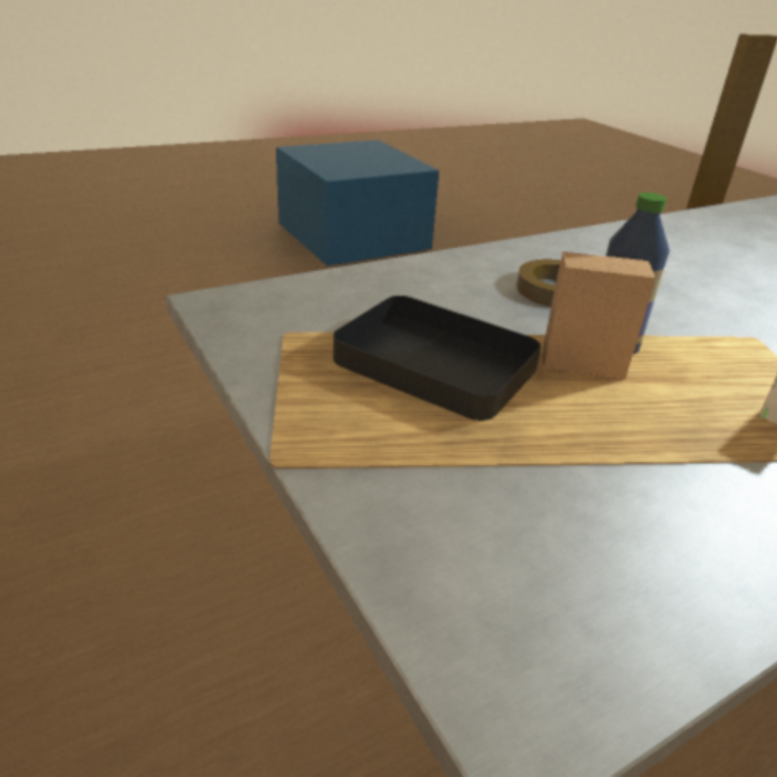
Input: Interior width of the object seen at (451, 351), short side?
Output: 14 centimetres
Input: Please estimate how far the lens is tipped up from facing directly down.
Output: 56 deg
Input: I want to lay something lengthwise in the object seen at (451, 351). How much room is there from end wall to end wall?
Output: 20 centimetres
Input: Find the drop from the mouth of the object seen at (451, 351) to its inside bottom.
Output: 3 centimetres
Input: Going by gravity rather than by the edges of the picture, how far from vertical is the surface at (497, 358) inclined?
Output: 88 deg
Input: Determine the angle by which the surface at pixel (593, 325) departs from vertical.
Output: 0 deg
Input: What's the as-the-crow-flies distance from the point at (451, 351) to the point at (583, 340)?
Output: 15 centimetres
